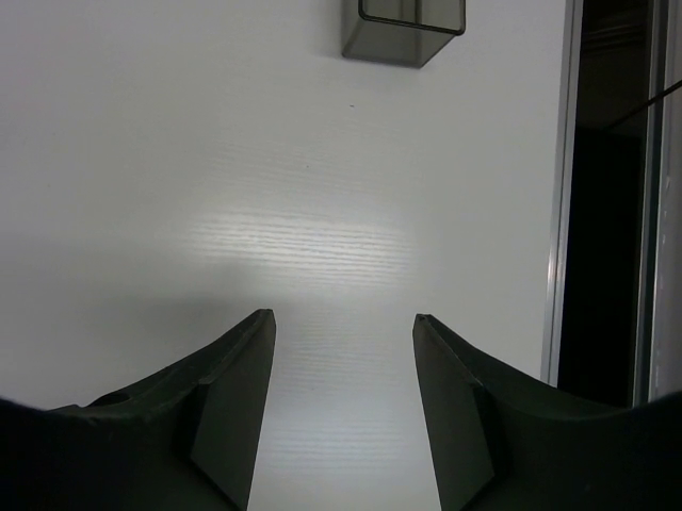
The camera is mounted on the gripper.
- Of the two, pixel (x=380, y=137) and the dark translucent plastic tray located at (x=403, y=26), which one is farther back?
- pixel (x=380, y=137)
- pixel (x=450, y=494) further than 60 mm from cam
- yes
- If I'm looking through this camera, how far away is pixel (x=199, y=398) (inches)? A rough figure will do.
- roughly 3 in
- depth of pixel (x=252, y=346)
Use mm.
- roughly 115 mm
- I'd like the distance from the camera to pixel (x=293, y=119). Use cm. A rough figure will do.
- roughly 33 cm
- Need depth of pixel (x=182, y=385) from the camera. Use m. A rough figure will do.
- roughly 0.08 m
